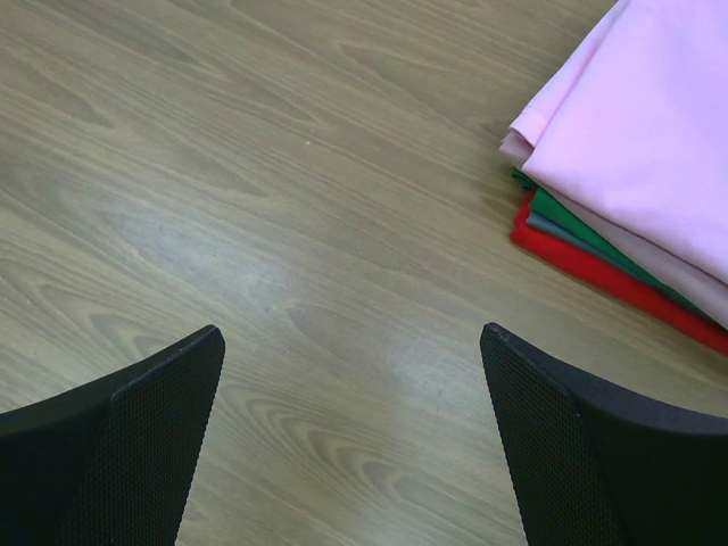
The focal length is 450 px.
The z-distance from the camera to the spot at pixel (105, 468) is 0.08 m.
The spot at pixel (596, 168) is at a depth of 0.26 m.
The picture puts the spot at pixel (496, 160) at a depth of 0.35 m.
Relative to the camera, the spot at pixel (422, 163) sits at a depth of 0.35 m.
